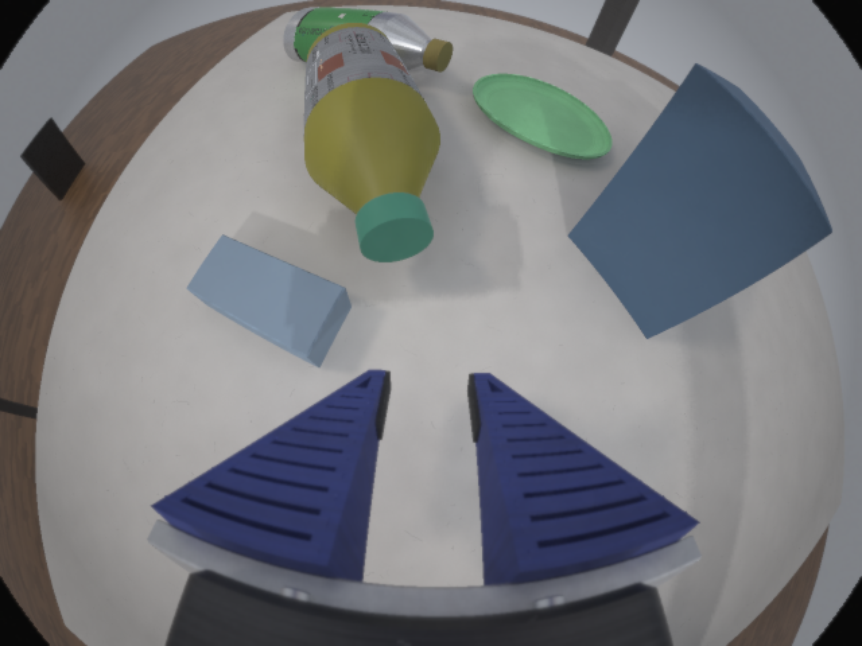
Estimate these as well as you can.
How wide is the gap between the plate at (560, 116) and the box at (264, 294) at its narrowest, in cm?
17

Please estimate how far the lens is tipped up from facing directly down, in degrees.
21

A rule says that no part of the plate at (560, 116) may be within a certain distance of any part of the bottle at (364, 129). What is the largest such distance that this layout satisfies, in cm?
6

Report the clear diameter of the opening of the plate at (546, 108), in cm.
13

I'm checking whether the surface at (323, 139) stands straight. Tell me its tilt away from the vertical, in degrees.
34

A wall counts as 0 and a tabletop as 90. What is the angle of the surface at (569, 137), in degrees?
90

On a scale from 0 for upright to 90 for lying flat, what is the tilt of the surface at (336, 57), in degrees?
68

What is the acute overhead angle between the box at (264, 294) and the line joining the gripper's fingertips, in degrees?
21

